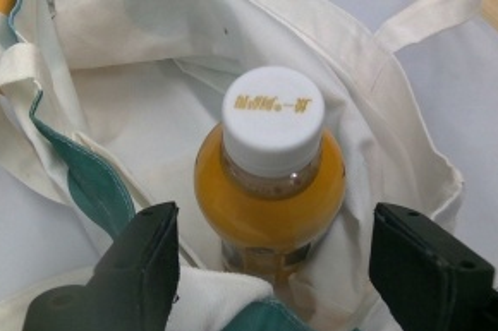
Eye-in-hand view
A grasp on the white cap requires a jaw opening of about 0.03m.
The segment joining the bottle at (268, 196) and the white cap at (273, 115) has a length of 0.03m.
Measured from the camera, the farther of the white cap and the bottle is the bottle.
